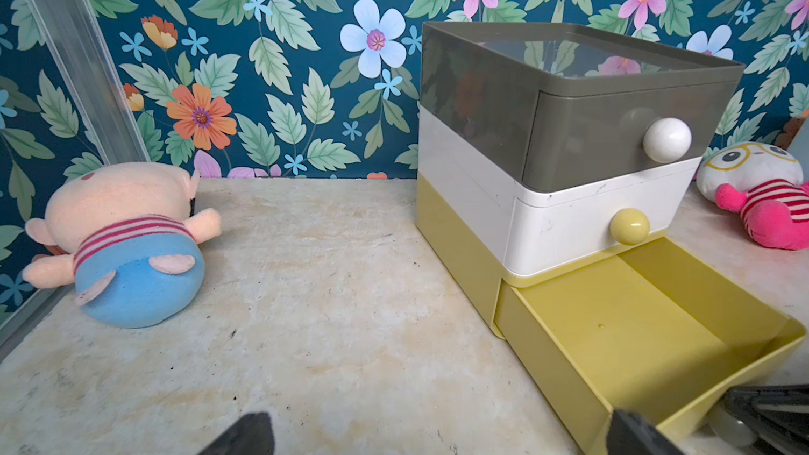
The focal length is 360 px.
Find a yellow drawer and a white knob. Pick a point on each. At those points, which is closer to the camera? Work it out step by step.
Yellow drawer: at (638, 333), depth ≈ 34.1 cm
White knob: at (666, 137), depth ≈ 24.4 cm
Compare the depths: 24.4 < 34.1
Answer: white knob
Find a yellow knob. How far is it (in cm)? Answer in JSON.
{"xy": [631, 225], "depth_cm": 28.4}
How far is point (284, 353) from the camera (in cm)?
30.5
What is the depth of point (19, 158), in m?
0.432
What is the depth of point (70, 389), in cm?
26.8
